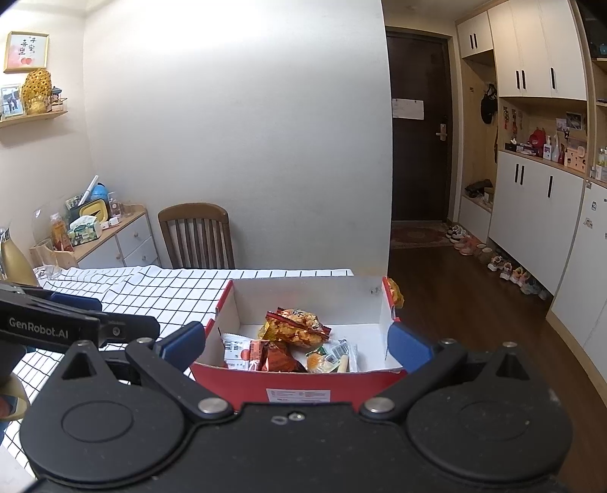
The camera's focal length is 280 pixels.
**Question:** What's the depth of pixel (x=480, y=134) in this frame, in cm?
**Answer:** I'd estimate 228.3 cm.

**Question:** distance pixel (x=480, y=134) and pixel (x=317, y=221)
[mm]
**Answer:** Best guess: 2290 mm.

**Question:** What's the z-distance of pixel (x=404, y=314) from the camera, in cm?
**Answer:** About 167.3 cm from the camera.

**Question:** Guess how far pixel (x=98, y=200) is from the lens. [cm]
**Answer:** Around 115.1 cm.

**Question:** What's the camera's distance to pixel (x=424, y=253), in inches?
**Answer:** The depth is 93.5 in.

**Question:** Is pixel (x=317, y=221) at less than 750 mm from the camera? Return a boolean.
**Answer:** false

